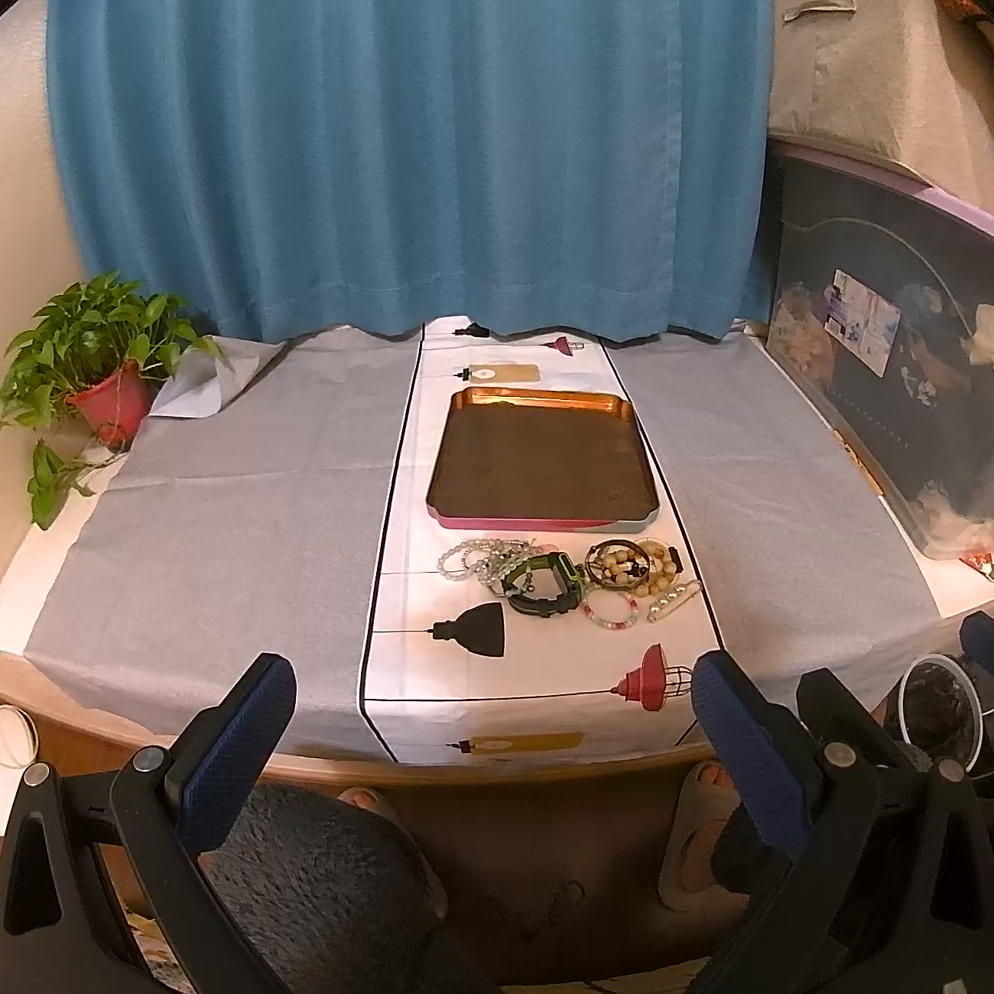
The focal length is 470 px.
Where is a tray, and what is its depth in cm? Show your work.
Location: (540, 462)
Endpoints: (436, 456), (648, 463)
Apparent size = √((648 - 436)² + (463 - 456)²) = 212 px
Physical size ≈ 26.5 cm
Distance from the camera = focal length × physical size / apparent size = 470 × 26.5 / 212 = 58.8 cm
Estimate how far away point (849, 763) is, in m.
0.059
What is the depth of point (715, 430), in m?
0.612
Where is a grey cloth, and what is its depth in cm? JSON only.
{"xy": [250, 489], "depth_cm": 55.6}
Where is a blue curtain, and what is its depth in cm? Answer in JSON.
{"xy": [411, 168], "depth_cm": 59.9}
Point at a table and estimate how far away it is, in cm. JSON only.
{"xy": [212, 519], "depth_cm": 52.2}
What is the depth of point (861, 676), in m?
0.402
